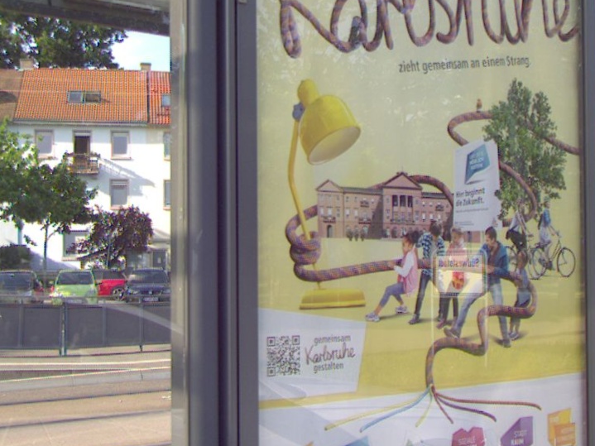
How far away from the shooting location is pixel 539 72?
2.41 meters

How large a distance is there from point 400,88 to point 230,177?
67 centimetres

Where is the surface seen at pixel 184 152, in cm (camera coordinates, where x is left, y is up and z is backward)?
(22, 13, -157)

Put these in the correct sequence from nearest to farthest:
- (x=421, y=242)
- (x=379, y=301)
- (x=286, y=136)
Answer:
(x=286, y=136) < (x=379, y=301) < (x=421, y=242)

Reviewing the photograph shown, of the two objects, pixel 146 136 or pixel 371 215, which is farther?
pixel 371 215

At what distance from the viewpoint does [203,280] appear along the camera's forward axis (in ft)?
5.46

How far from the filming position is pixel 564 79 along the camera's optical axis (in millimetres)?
2446

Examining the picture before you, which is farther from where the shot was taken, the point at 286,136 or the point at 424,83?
the point at 424,83

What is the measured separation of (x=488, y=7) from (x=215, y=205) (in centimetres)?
111

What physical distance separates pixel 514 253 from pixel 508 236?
0.06m

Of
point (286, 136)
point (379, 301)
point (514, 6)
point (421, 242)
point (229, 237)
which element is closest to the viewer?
point (229, 237)

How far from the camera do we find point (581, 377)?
36.6ft

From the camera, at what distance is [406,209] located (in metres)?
2.10

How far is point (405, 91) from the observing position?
2.10m

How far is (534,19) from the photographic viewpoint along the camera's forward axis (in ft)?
7.88

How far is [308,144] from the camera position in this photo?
6.35 ft

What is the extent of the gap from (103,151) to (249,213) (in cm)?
32

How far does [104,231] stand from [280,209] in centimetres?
37

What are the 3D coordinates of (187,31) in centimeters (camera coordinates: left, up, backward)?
(22, 36, -159)

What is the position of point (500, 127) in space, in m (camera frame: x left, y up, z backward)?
(-0.56, 0.25, -2.31)

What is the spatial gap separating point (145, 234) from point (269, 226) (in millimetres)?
258

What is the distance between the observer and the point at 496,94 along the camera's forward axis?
230cm
